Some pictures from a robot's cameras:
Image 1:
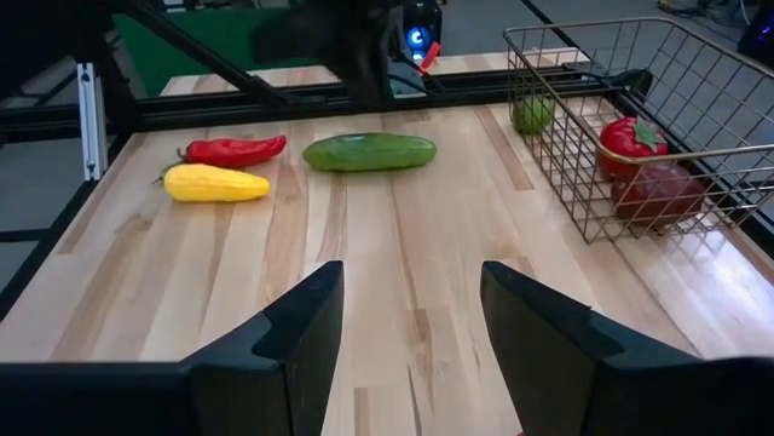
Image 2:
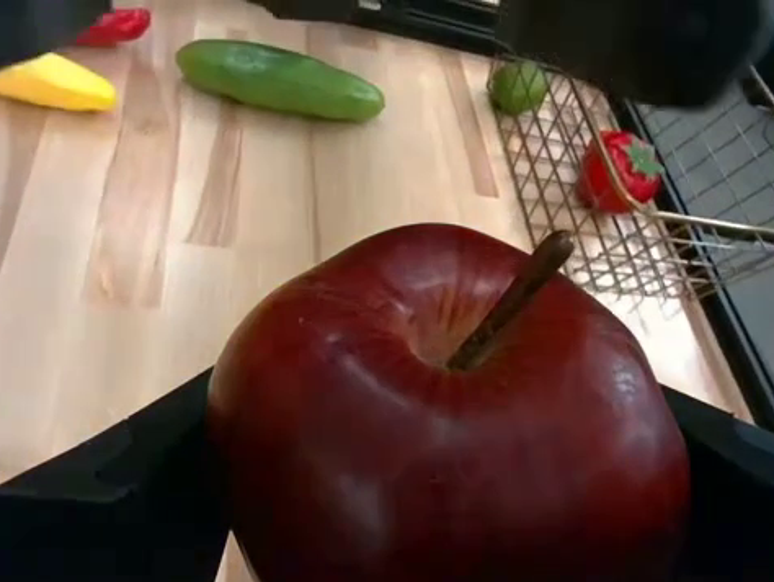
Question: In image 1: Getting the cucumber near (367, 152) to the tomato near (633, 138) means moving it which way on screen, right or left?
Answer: right

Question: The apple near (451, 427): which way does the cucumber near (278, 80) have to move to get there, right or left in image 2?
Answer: right

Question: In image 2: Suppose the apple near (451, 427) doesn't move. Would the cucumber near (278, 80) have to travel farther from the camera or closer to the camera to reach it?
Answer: closer

